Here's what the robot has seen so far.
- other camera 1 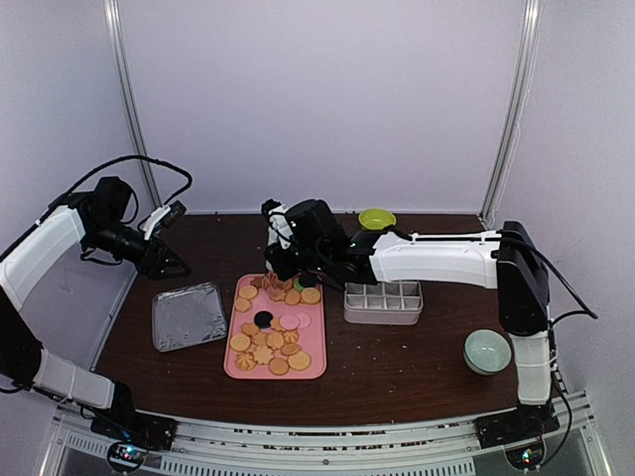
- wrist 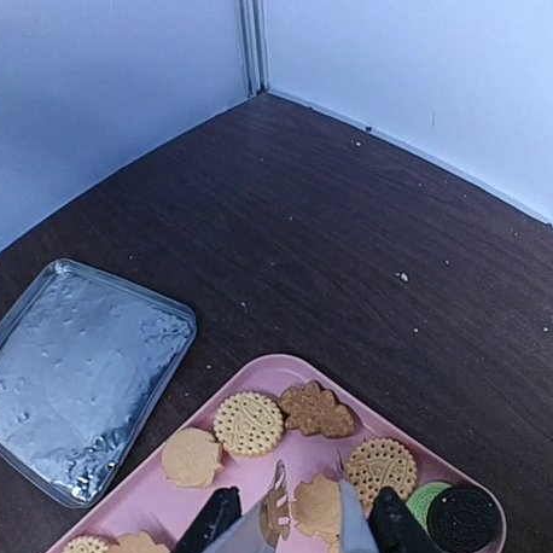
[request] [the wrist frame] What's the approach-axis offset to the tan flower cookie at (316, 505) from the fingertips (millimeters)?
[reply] 93
